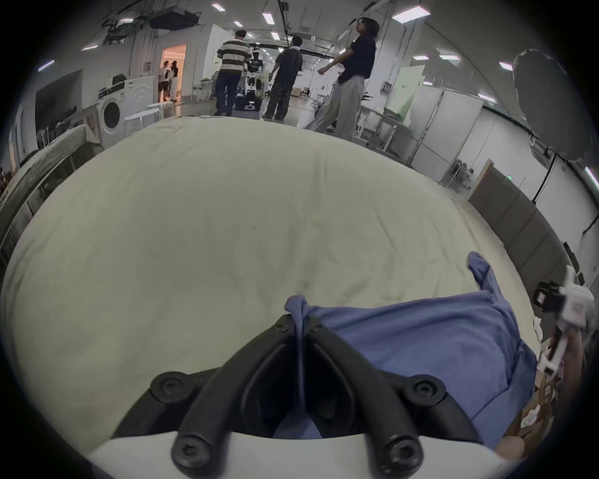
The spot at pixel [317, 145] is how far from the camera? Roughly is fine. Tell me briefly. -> Estimated at 546 millimetres.
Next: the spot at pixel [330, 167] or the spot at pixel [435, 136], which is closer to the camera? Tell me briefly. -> Should be the spot at pixel [330, 167].
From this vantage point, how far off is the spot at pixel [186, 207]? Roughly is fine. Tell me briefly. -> Roughly 214 millimetres.
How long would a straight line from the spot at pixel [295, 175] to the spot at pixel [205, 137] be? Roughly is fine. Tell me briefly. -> Looks like 325 millimetres.
